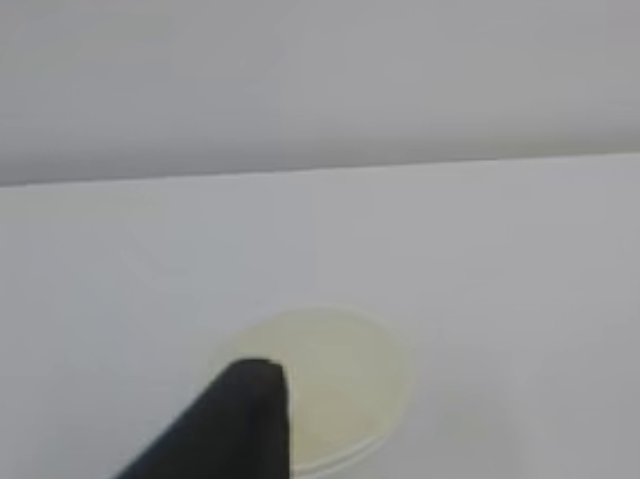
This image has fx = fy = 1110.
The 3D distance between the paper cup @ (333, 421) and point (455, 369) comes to 129 millimeters.
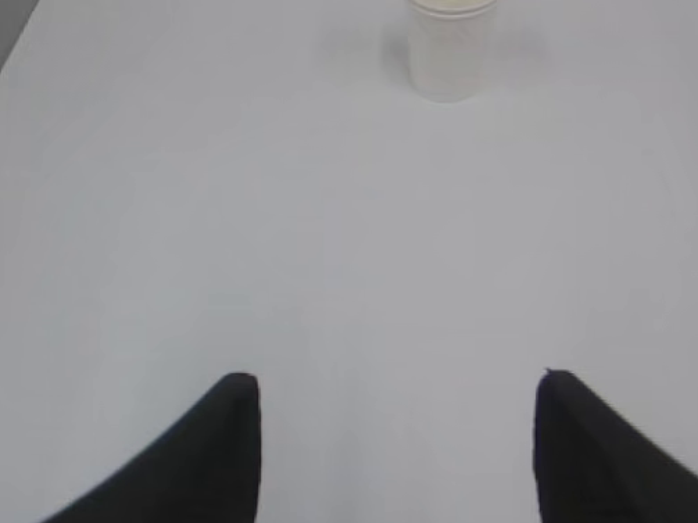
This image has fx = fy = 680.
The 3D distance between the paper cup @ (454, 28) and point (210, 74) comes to 198 millimeters.
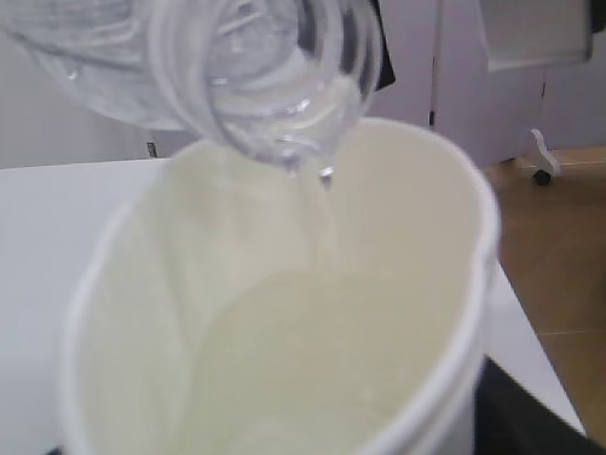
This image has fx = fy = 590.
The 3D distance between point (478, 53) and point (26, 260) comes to 1487 millimeters.
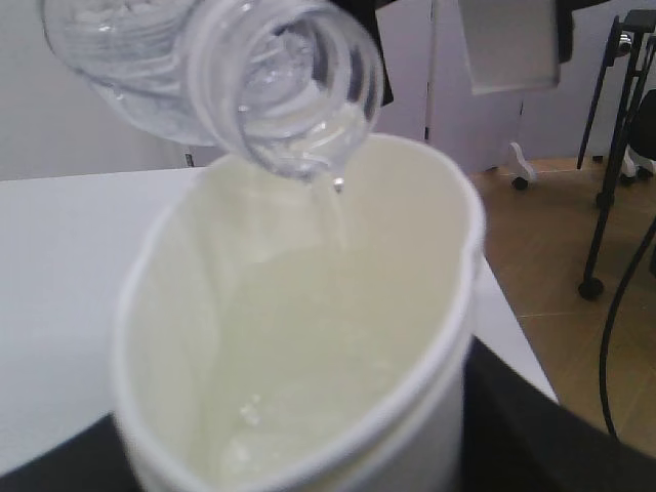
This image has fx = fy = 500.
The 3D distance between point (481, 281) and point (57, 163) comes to 800 millimeters.
